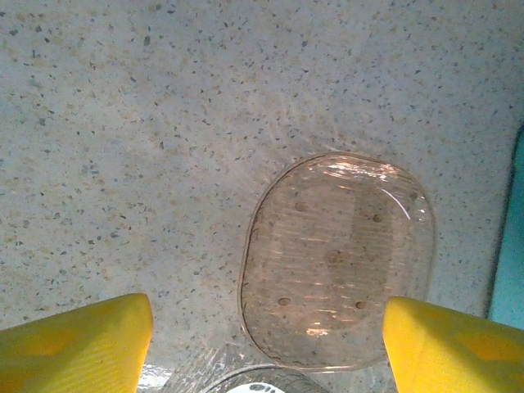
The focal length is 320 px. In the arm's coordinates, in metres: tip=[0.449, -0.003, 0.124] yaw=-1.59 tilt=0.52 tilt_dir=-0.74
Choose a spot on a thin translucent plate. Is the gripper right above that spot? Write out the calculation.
Thin translucent plate: at (341, 235)
Spot straight below the gripper: (204, 236)
Error right in the image ~ 0.096 m
Error up in the image ~ -0.006 m
Image right, in the arm's axes = (cos(yaw), sin(yaw)) = (cos(-1.59), sin(-1.59)) = (-0.019, -1.000)
Image up, in the arm's axes = (-sin(yaw), cos(yaw)) = (1.000, -0.019)
Move = error right * image right + error up * image up = 0.096 * (-0.019, -1.000) + (-0.006) * (1.000, -0.019) = (-0.008, -0.096) m
New position = tip + move = (0.449, -0.003) + (-0.008, -0.096) = (0.441, -0.099) m
Distance to move = sqrt((-0.008)**2 + (-0.096)**2) = 0.096 m
Lined up (within 0.02 m)? 0.096 >= 0.02, so no
